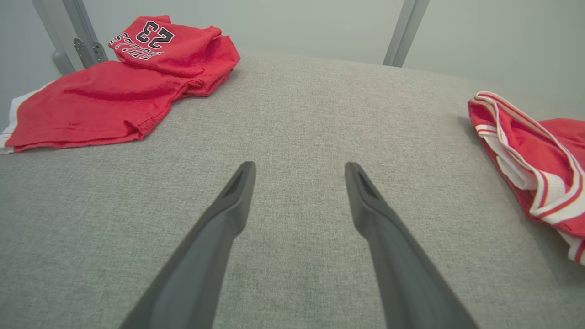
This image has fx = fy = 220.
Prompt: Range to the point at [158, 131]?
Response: 22 centimeters

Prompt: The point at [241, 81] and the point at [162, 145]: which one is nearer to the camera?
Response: the point at [162, 145]

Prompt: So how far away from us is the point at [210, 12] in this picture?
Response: 60 centimeters

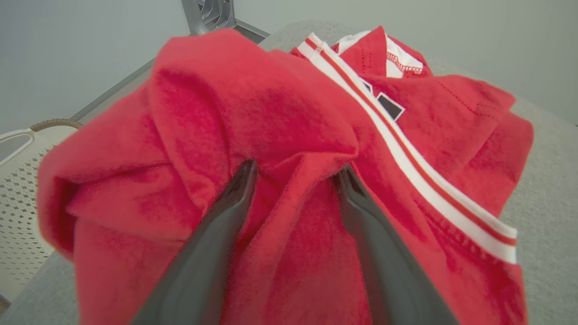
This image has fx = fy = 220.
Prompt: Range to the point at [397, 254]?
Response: 7 centimeters

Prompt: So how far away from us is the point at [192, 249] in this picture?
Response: 7 centimeters

